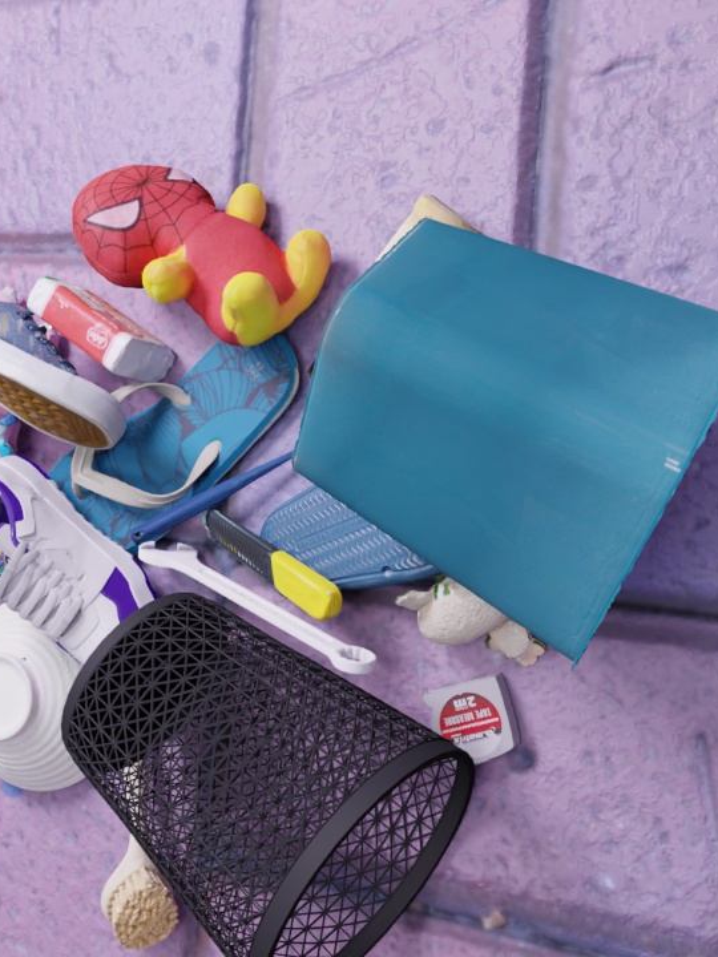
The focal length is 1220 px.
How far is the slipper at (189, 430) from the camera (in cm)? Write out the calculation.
Edge pixels: (79, 512), (295, 351)
Real span across the view ≈ 22.7 cm
Apparent span = √((295 − 79)² + (512 − 351)²) = 269 px
Depth = focal length × real span / apparent span = 1220 × 22.7 / 269 = 103.0 cm
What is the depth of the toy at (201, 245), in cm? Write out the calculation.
Edge pixels: (86, 184), (312, 304)
Real span across the view ≈ 20.5 cm
Apparent span = √((312 − 86)² + (304 − 184)²) = 256 px
Depth = focal length × real span / apparent span = 1220 × 20.5 / 256 = 97.7 cm
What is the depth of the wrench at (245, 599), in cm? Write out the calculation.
Edge pixels: (145, 542), (373, 668)
Real span across the view ≈ 19.9 cm
Apparent span = √((373 − 145)² + (668 − 542)²) = 260 px
Depth = focal length × real span / apparent span = 1220 × 19.9 / 260 = 93.4 cm
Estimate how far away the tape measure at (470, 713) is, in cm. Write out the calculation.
Edge pixels: (430, 725), (512, 704)
Real span across the view ≈ 6.3 cm
Apparent span = √((512 − 430)² + (725 − 704)²) = 85 px
Depth = focal length × real span / apparent span = 1220 × 6.3 / 85 = 90.4 cm
